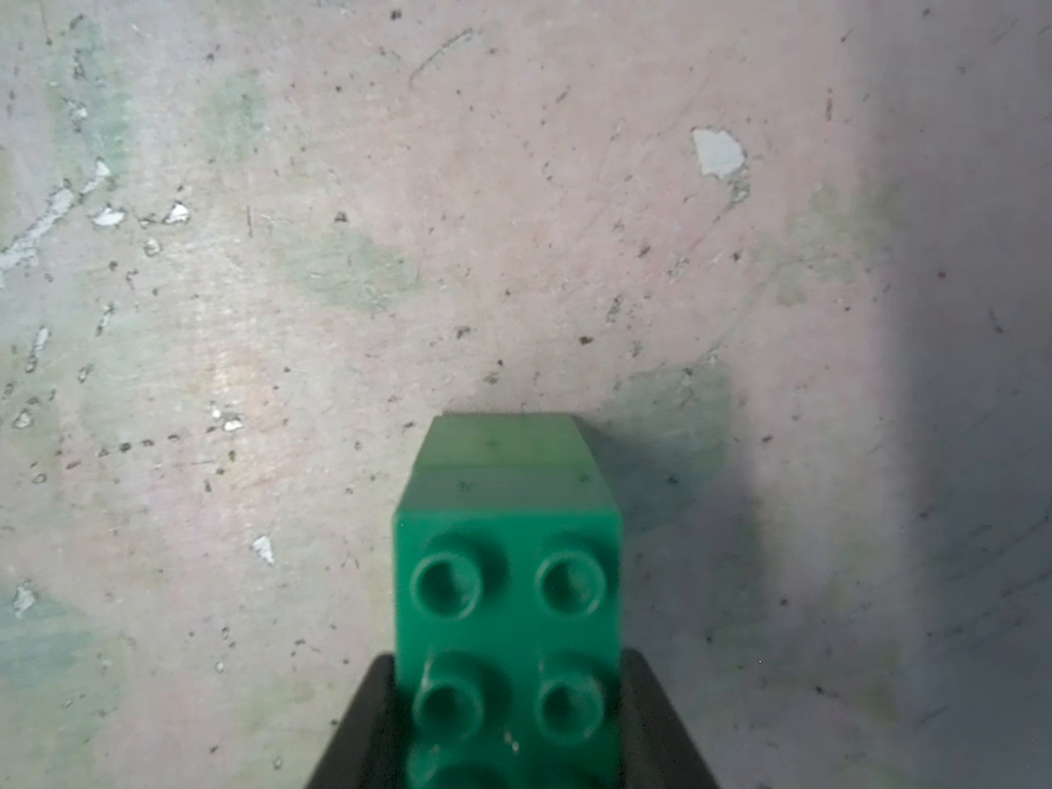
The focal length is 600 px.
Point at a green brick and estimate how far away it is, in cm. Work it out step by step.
Pixel: (505, 514)
Endpoints: (396, 632), (619, 632)
Apparent size = 619 - 396 = 223 px
Physical size ≈ 3.0 cm
Depth = focal length × physical size / apparent size = 600 × 3.0 / 223 = 8.1 cm
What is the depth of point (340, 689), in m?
0.149
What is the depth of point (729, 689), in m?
0.146
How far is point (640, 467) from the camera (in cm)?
14.1
